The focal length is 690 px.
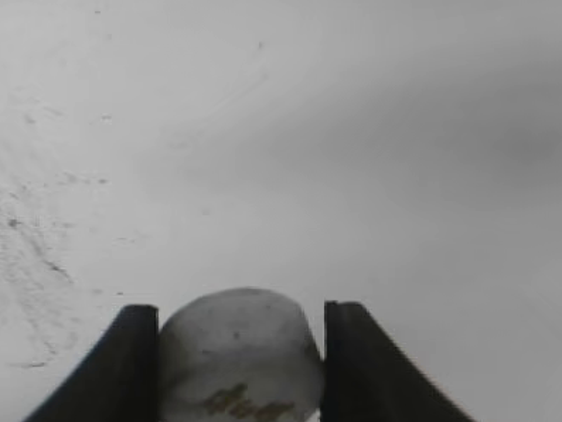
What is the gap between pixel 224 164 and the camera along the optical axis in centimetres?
25.2

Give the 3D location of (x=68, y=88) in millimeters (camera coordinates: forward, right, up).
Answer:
(240, -74, 43)

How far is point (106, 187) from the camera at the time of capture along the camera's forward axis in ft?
0.82

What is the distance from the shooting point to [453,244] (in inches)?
10.44

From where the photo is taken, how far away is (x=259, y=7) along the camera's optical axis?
0.776ft

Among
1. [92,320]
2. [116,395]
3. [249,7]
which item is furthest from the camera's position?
[92,320]

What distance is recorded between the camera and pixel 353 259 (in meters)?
0.27

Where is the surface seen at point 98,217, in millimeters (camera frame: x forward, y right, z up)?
(254, -68, -2)

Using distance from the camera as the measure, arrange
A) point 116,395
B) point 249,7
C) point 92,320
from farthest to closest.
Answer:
1. point 92,320
2. point 249,7
3. point 116,395

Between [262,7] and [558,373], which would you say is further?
[558,373]

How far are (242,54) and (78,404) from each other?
0.574ft

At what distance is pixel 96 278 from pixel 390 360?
0.18 metres

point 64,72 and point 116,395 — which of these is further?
point 64,72

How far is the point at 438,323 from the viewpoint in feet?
0.90

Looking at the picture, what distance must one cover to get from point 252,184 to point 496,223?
0.09 m

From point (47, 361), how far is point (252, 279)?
88 millimetres

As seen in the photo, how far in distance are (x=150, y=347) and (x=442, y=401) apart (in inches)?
1.69

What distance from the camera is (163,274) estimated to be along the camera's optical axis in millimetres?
263

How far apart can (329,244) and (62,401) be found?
18.4cm

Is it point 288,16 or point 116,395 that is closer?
point 116,395

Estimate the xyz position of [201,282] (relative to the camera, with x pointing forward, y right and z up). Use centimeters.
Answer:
(26.5, -3.0, -2.7)

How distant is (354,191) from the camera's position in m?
0.26

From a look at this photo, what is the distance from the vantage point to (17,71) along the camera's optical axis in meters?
0.24
